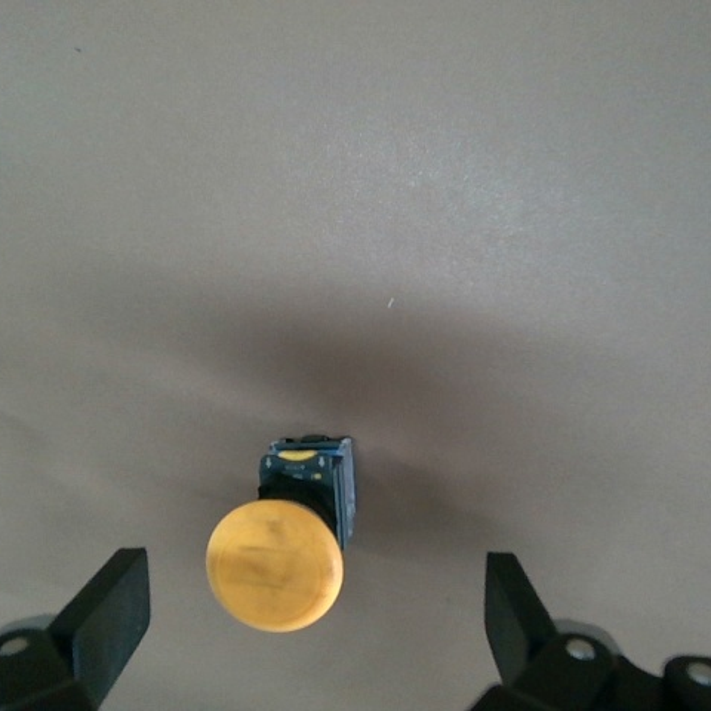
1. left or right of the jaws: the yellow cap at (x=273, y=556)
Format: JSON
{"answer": "left"}
